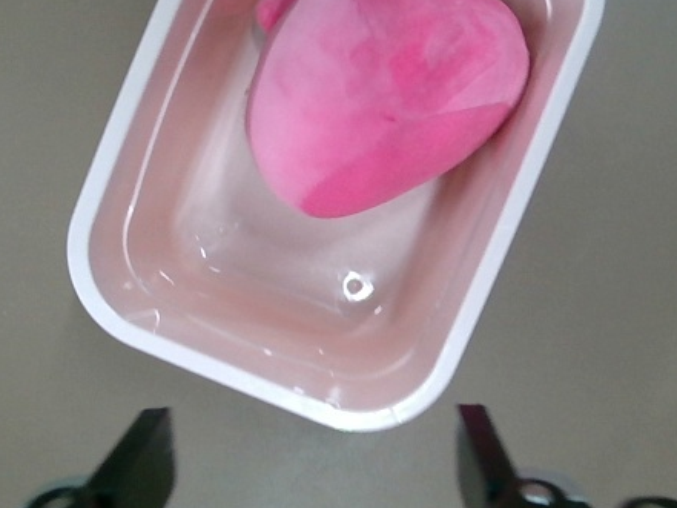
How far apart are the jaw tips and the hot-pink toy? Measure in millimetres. 231 millimeters.
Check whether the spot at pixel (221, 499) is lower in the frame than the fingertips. Yes.
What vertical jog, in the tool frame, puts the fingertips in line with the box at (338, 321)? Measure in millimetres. 60 millimeters down.
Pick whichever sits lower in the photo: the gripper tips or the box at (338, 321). The gripper tips.
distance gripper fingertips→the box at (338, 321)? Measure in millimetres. 295 millimeters.
